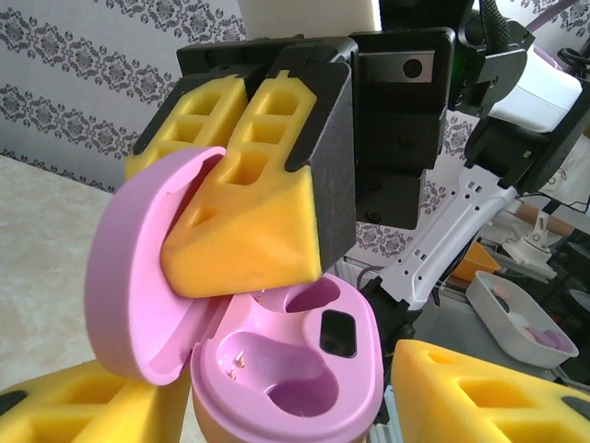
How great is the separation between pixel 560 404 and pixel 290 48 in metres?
0.11

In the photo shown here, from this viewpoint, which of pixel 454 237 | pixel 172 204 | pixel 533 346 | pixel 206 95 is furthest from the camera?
pixel 533 346

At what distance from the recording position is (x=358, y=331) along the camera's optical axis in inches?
3.28

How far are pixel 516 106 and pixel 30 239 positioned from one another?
0.62m

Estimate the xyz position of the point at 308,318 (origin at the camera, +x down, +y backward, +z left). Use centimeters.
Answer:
(2.2, -8.5, -0.5)

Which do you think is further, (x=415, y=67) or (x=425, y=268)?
(x=425, y=268)

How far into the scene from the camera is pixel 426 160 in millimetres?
126

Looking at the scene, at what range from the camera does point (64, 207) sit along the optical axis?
24.05 inches

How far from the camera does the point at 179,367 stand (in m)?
0.07

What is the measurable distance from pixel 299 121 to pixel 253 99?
0.064ft

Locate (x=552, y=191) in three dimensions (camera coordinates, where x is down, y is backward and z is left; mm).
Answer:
(-50, -547, -403)

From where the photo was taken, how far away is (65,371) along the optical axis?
0.232 ft

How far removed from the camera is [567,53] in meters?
0.66

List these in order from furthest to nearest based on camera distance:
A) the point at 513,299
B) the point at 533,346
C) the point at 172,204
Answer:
the point at 513,299, the point at 533,346, the point at 172,204

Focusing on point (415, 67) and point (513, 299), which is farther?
point (513, 299)

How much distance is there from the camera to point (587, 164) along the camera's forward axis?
0.51 meters

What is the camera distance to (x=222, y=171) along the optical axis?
3.39 inches

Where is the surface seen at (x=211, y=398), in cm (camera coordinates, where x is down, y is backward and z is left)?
(3.3, -6.8, 1.5)

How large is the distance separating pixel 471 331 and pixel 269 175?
84.4cm

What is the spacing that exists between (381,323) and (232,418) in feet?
1.46

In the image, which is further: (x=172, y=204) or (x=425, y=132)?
(x=425, y=132)

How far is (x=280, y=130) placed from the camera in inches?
3.60

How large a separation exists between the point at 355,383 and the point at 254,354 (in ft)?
0.07
